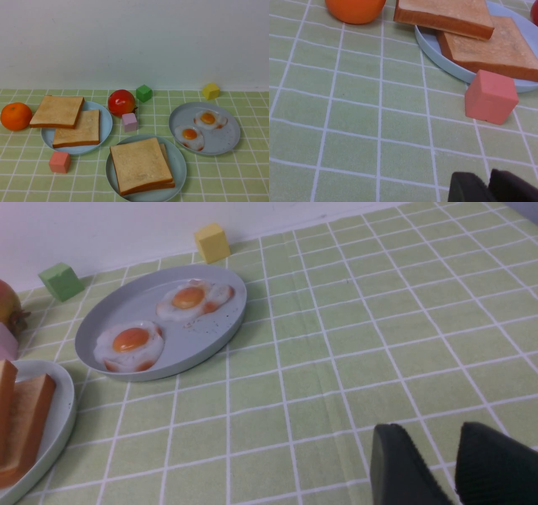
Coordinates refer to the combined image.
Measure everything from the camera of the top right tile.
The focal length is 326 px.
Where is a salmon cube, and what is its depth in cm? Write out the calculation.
Position in the image: (490, 95)
Edge pixels: (466, 91), (516, 104)
Apparent size = sqrt((516 - 466)**2 + (104 - 91)**2) = 52 px
Physical size ~ 4.9 cm
Distance from the camera = focal length * physical size / apparent size = 326 * 4.9 / 52 = 30.7 cm
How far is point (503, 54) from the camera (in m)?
0.384
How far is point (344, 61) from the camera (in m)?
0.349
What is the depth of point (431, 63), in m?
0.377
